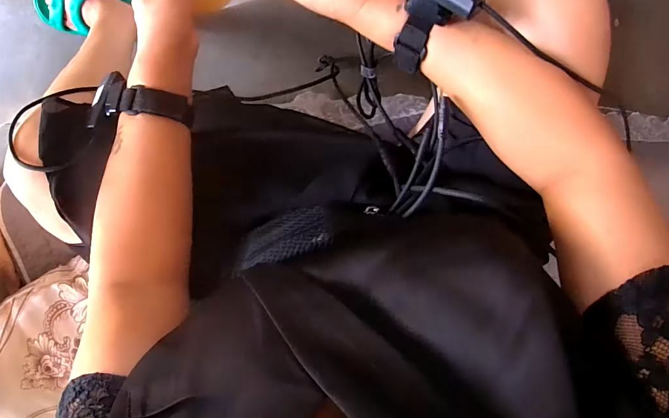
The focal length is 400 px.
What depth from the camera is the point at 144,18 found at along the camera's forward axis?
317 mm

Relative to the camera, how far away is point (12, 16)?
1.926ft

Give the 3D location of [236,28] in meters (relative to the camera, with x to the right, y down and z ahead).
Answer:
(-0.182, -0.357, 0.713)

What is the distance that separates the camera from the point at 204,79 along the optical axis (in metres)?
0.78

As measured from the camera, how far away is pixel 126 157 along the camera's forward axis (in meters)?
0.31

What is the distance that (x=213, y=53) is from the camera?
0.74 m

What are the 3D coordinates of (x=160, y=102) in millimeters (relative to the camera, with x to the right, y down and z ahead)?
(-151, -94, 318)

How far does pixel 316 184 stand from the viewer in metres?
0.36

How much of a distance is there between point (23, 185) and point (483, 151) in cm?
44.2

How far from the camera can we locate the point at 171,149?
0.33m

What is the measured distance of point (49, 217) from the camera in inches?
11.80

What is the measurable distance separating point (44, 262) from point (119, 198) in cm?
27.6

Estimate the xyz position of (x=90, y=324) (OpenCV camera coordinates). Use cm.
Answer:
(-18.0, 9.4, 25.5)

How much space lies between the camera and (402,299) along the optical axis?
0.674 feet
